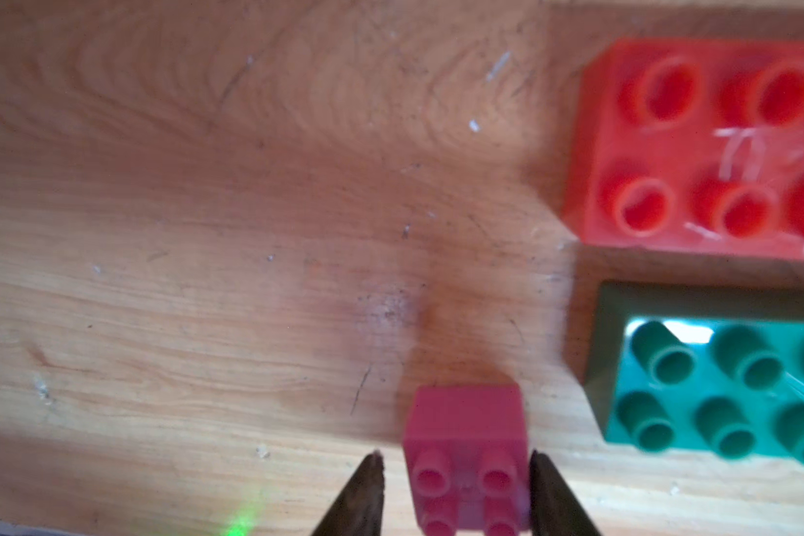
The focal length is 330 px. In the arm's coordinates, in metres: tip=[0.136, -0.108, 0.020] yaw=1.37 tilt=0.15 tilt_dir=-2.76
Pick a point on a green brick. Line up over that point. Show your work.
Green brick: at (756, 386)
Going straight down, the gripper lands at: (449, 469)
Gap right in the image ≈ 0.065 m
Gap up in the image ≈ 0.038 m
Image right, in the arm's axes = (cos(yaw), sin(yaw)) = (cos(1.37), sin(1.37)) = (0.199, 0.980)
Image up, in the arm's axes = (-sin(yaw), cos(yaw)) = (-0.980, 0.199)
Move = gap right × image right + gap up × image up = 0.065 × (0.199, 0.980) + 0.038 × (-0.980, 0.199) = (-0.024, 0.071) m
Target = tip + move = (0.136, -0.108) + (-0.024, 0.071) = (0.112, -0.037) m
Distance to move = √((-0.024)² + 0.071²) = 0.075 m
Lined up before the move (within 0.02 m)? 0.075 ≥ 0.02, so no
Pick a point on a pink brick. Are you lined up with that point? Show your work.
Pink brick: at (466, 431)
Going straight down, the gripper lands at: (449, 469)
Gap right in the image ≈ 0.004 m
Gap up in the image ≈ 0.019 m
Image right, in the arm's axes = (cos(yaw), sin(yaw)) = (cos(1.37), sin(1.37)) = (0.199, 0.980)
Image up, in the arm's axes = (-sin(yaw), cos(yaw)) = (-0.980, 0.199)
Move = gap right × image right + gap up × image up = 0.004 × (0.199, 0.980) + 0.019 × (-0.980, 0.199) = (-0.018, 0.008) m
Target = tip + move = (0.136, -0.108) + (-0.018, 0.008) = (0.118, -0.100) m
Distance to move = √((-0.018)² + 0.008²) = 0.01970 m
Lined up (within 0.02 m)? 0.01970 < 0.02, so yes
